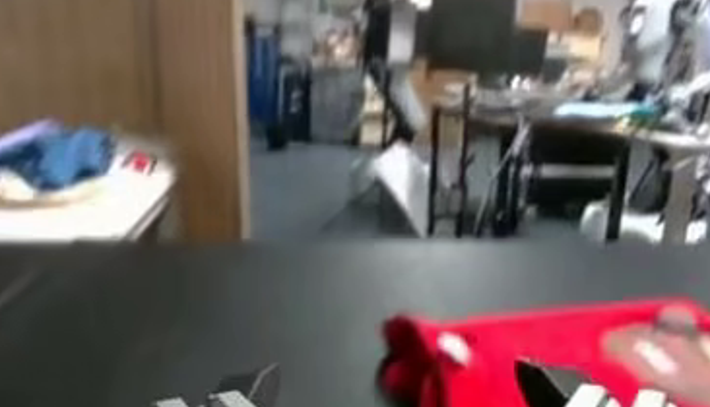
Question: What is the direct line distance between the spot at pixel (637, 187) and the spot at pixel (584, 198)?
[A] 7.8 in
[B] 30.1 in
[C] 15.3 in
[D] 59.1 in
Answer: [B]

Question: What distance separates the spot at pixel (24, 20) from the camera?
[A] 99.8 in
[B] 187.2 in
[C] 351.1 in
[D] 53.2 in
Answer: [D]

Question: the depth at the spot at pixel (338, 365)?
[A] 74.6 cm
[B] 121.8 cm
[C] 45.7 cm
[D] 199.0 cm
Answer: [C]

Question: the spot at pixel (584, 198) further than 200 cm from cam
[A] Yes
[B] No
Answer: [A]

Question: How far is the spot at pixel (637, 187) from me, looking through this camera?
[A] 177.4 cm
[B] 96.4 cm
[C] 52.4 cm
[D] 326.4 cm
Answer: [D]

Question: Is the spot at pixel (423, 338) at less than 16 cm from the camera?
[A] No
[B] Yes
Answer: [A]

